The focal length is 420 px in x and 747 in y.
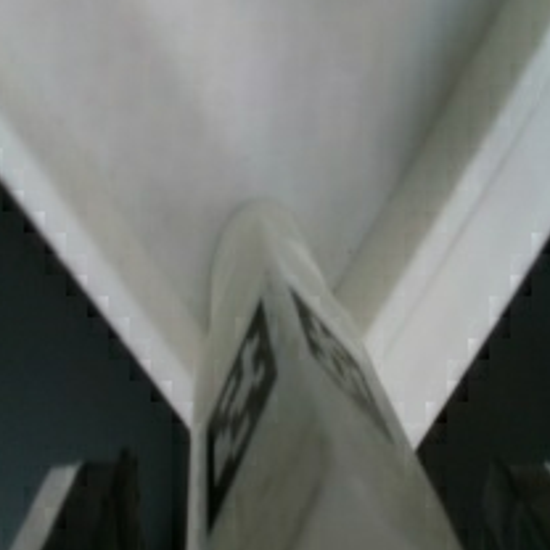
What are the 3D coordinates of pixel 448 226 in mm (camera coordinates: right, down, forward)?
(47, -7, 113)

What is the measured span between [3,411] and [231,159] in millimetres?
85

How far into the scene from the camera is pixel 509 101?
109mm

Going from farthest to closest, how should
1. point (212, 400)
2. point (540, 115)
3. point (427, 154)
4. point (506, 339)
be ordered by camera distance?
point (506, 339)
point (427, 154)
point (540, 115)
point (212, 400)

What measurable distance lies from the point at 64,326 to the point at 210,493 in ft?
0.270

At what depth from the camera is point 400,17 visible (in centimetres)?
12.8

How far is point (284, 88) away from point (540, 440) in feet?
0.434

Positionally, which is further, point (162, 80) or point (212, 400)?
point (162, 80)

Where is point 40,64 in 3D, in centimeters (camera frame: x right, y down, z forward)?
(-6.4, -3.3, 11.6)

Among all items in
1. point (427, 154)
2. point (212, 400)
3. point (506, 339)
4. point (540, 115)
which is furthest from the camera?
point (506, 339)

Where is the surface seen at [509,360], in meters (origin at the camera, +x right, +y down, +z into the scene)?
(0.089, 0.018, 0.158)

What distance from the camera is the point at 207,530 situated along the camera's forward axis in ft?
0.221

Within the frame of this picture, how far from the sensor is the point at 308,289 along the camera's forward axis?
0.094 m

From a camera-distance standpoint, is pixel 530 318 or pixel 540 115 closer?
pixel 540 115

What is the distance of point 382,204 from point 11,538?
0.140 m

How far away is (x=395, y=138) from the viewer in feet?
0.441

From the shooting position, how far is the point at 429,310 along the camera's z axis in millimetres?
116

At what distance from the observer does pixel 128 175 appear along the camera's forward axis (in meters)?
0.125

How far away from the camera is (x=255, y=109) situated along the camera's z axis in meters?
0.127

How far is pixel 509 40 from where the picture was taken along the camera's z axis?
12.0cm

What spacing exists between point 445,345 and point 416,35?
5.4 centimetres

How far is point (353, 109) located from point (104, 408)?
0.097m

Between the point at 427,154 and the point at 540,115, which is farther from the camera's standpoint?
the point at 427,154
